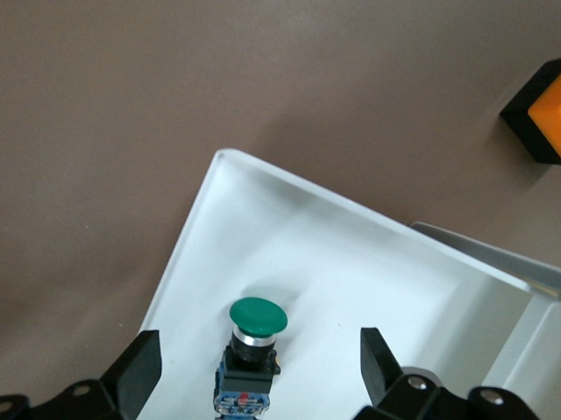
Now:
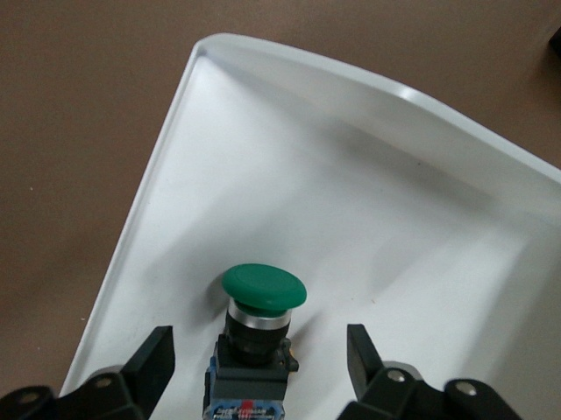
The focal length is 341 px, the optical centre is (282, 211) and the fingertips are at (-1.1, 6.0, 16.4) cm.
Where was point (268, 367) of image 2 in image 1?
[259, 370]
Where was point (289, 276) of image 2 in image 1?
[277, 309]
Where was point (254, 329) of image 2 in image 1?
[250, 346]
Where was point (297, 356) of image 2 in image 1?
[280, 363]
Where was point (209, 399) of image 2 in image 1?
[218, 390]
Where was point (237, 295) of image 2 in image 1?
[239, 322]
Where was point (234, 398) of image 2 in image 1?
[235, 391]
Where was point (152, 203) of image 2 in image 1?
[183, 256]
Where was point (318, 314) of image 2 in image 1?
[299, 332]
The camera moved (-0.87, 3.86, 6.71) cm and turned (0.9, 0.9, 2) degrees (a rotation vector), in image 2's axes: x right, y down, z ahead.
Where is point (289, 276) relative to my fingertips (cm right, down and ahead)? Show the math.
In image 1: (277, 309)
Lens distortion: small
With the camera's turn undone = (277, 309) rotated by (-0.9, -0.9, -2) degrees = (275, 315)
Disparity in y = 315 - 276 = 39 px
Pixels from centre = 315 - 211 = 104 px
Depth = (focal length × move down - pixels from centre × move ahead) / disparity = (341 × 3.86 - 104 × 6.71) / 39 = (1316.26 - 697.84) / 39 = 618.42 / 39 = 15.9 cm
Right of the camera = (x - centre x) × depth / focal length = (289 - 282) × 15.9 / 341 = 0.3 cm
Down from the camera = (y - centre y) × depth / focal length = (276 - 211) × 15.9 / 341 = 3.0 cm
Offset = (right, down, depth) - fingertips = (0.3, 3.0, 15.9) - (-1.1, 6.0, 16.4) = (1.4, -3.0, -0.5) cm
Between the fingers? no
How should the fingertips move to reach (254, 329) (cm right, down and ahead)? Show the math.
In image 1: (250, 346)
Lens distortion: small
With the camera's turn undone = (250, 346) rotated by (-0.9, -0.9, -2) degrees = (249, 354)
Disparity in y = 354 - 329 = 25 px
Pixels from centre = 354 - 211 = 143 px
Depth = (focal length × move down - pixels from centre × move ahead) / disparity = (341 × 3.86 - 143 × 6.71) / 25 = (1316.26 - 959.53) / 25 = 356.73 / 25 = 14.3 cm
Right of the camera = (x - centre x) × depth / focal length = (254 - 282) × 14.3 / 341 = -1.2 cm
Down from the camera = (y - centre y) × depth / focal length = (329 - 211) × 14.3 / 341 = 4.9 cm
Offset = (right, down, depth) - fingertips = (-1.2, 4.9, 14.3) - (-1.1, 6.0, 16.4) = (-0.1, -1.1, -2.1) cm
Between the fingers? maybe
